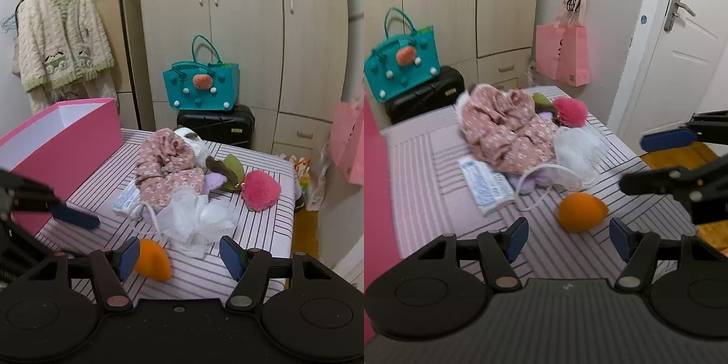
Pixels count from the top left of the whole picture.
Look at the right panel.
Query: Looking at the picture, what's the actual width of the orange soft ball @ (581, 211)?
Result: 5.1 cm
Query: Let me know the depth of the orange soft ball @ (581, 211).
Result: 19.1 cm
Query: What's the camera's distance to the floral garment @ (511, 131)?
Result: 19.6 cm
